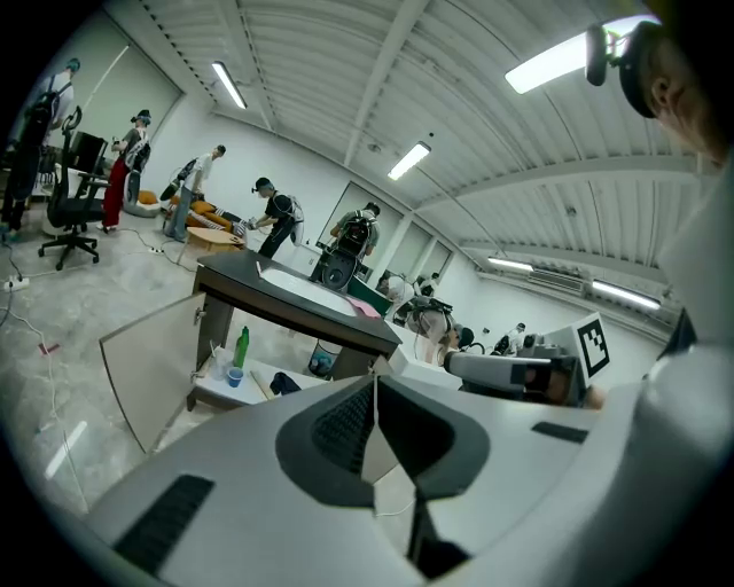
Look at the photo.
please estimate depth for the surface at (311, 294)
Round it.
0.7 m or so.
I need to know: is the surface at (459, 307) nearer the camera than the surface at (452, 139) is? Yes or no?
No.
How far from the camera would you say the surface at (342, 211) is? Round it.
Roughly 3.8 m.
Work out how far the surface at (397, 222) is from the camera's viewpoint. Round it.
The camera is 4.3 m from the surface at (397, 222).
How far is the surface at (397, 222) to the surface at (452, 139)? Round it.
It comes to 2.7 m.
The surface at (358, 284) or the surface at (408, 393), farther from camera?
Farther: the surface at (358, 284)
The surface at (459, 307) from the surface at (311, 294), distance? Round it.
approx 5.4 m
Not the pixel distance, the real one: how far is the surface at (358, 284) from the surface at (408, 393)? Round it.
Approximately 3.5 m.
